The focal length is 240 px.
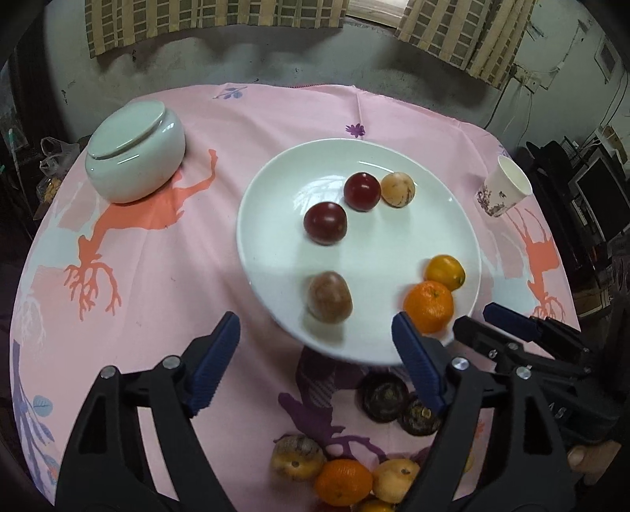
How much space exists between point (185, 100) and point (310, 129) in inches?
9.52

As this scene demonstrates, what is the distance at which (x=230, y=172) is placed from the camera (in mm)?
257

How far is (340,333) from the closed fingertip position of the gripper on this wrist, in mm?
70

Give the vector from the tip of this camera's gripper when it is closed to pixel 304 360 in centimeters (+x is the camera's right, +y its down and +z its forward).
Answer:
(-0.8, 5.6, 5.4)

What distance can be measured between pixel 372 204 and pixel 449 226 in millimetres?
107

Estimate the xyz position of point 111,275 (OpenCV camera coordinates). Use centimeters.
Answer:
(-20.8, 2.6, 18.2)

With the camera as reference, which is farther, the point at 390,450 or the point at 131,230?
the point at 131,230

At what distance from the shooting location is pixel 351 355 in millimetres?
162

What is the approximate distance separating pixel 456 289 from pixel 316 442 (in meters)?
0.184

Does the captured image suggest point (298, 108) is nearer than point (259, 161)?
No

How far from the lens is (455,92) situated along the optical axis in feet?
2.351

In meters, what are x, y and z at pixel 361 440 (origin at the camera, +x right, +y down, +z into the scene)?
(0.039, 0.161, 0.156)

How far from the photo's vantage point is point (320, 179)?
269 mm

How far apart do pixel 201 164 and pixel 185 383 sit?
0.878 feet

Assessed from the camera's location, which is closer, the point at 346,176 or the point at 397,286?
the point at 397,286

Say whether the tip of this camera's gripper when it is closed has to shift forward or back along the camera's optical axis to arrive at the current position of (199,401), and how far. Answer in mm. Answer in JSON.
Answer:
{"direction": "back", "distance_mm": 69}

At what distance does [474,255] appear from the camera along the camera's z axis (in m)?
0.229

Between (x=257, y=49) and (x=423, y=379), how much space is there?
0.934 meters

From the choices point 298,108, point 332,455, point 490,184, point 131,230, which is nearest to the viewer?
point 332,455

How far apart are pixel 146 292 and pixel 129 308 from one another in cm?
2.4

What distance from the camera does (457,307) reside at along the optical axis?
0.671ft

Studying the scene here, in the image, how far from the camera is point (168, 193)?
0.786ft

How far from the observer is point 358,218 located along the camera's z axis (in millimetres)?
257

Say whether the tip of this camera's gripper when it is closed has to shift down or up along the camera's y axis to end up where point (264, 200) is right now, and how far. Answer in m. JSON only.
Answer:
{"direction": "up", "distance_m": 0.084}

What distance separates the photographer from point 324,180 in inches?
10.60

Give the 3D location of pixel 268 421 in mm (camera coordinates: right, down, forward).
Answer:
(-37, 137, 156)

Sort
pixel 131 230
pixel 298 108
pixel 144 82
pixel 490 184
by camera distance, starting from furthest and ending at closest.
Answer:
pixel 144 82 → pixel 298 108 → pixel 490 184 → pixel 131 230
